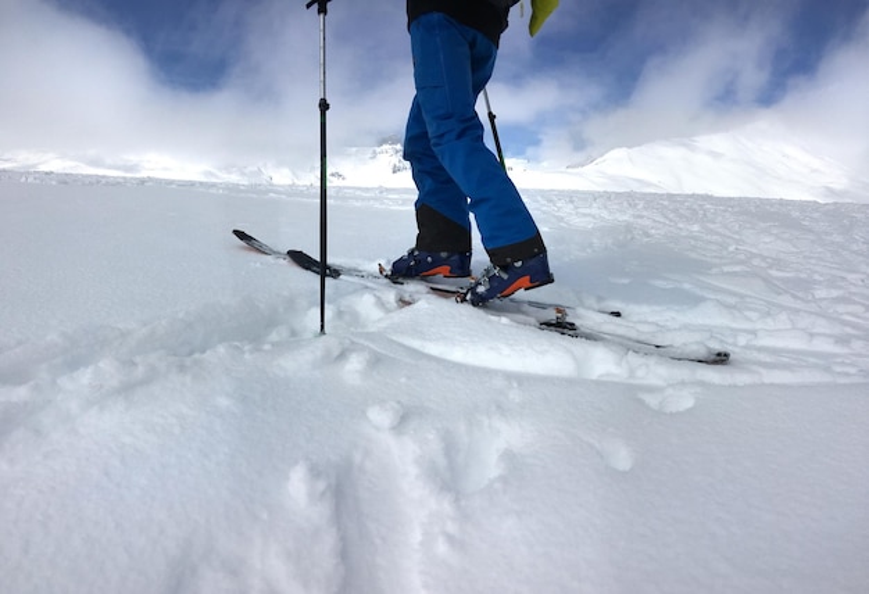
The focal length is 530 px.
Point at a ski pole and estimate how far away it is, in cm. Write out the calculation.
Location: (494, 129)
Endpoints: (483, 89), (504, 170)
Apparent size = √((504 - 483)² + (170 - 89)²) = 84 px
Actual size ≈ 28.0 cm
Depth = focal length · actual size / apparent size = 530 · 28.0 / 84 = 176.7 cm
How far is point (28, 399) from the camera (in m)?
0.73
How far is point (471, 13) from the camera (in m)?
1.19
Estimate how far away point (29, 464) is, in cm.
63.3
